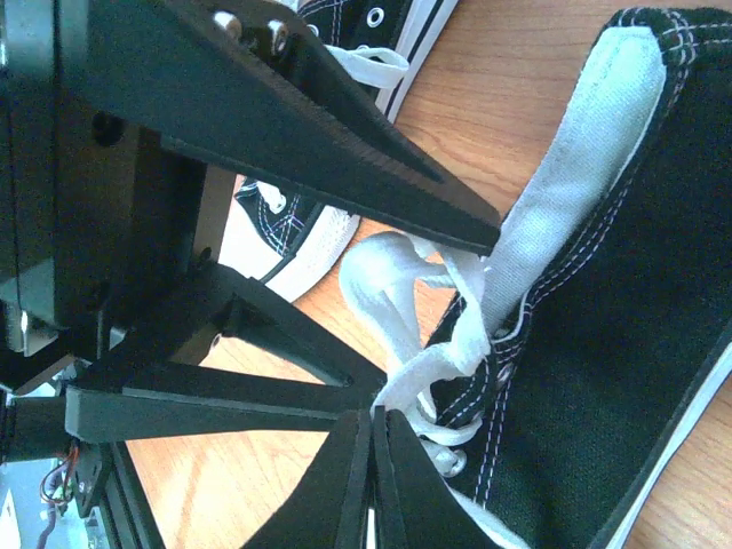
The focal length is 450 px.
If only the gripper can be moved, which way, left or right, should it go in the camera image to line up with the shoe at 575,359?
Right
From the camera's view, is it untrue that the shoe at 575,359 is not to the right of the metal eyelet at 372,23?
Yes
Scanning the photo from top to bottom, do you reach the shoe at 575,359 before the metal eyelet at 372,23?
No
